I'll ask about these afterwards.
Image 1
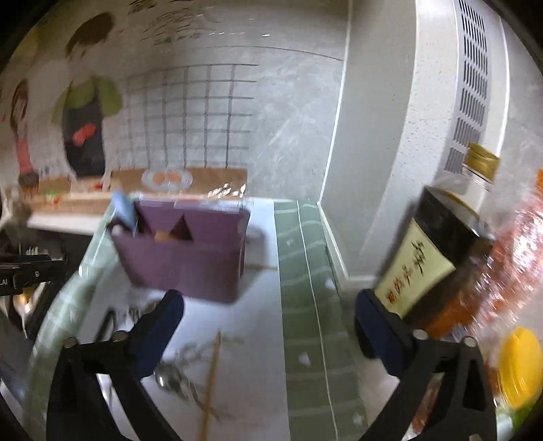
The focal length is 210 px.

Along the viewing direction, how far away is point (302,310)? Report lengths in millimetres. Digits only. 270
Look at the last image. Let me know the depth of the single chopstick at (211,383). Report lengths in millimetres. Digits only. 180
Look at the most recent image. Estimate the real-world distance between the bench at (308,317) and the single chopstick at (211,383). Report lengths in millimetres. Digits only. 152
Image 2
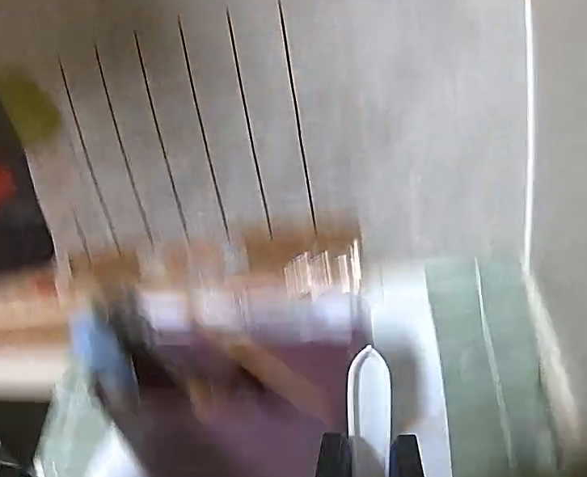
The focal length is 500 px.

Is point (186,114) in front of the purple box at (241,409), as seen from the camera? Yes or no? No.
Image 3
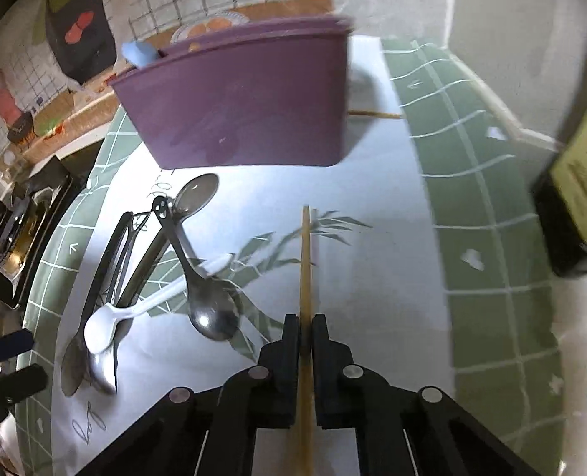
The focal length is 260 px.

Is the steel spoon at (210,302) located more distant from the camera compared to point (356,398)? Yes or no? Yes.
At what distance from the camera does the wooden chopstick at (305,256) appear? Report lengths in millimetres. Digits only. 154
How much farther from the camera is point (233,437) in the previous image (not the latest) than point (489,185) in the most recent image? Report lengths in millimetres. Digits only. 139
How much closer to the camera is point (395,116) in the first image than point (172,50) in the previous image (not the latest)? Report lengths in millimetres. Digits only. 225
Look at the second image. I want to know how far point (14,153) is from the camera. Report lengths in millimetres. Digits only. 451
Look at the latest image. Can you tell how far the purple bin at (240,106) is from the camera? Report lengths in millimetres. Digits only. 157
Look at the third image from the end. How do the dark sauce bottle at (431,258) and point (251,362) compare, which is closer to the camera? dark sauce bottle at (431,258)
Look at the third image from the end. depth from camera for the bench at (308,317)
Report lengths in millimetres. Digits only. 261
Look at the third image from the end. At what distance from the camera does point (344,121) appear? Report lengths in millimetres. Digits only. 289
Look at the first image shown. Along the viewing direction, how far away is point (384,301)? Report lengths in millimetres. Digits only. 201
